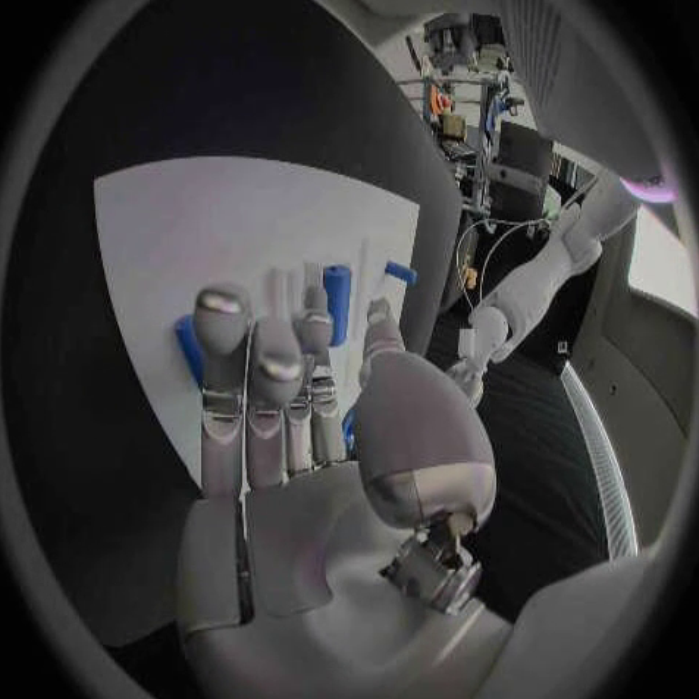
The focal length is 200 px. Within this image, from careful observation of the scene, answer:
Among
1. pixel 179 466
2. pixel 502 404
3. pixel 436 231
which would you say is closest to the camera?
pixel 179 466

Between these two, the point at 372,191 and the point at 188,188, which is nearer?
the point at 188,188

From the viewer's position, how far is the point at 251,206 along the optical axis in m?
0.108

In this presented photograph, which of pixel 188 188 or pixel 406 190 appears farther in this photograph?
pixel 406 190

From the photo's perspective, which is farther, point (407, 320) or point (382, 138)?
point (407, 320)

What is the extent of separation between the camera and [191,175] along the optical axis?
0.236 ft

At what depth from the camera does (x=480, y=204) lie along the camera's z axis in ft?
2.939

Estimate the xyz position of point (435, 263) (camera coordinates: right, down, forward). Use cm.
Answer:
(22.4, -17.9, 47.1)

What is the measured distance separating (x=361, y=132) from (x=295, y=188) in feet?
0.316

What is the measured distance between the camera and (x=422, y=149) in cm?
24.2

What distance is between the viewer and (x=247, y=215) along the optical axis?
108 millimetres

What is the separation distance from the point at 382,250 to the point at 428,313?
38.2cm

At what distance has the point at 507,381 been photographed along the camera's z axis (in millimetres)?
1601

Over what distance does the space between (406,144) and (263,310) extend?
256 millimetres

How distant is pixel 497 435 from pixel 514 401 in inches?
19.67

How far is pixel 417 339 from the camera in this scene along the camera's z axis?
0.573m

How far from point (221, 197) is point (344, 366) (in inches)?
8.52

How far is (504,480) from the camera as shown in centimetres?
85.2

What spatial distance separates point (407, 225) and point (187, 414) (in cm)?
33.2

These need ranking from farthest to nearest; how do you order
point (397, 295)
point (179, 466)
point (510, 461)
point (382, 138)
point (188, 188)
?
point (510, 461) > point (397, 295) > point (382, 138) > point (179, 466) > point (188, 188)

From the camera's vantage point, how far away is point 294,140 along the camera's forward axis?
0.364 ft

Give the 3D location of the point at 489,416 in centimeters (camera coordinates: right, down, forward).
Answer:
(107.3, 40.7, 126.6)

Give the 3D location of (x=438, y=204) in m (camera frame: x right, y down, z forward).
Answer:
(0.194, -0.251, 0.363)
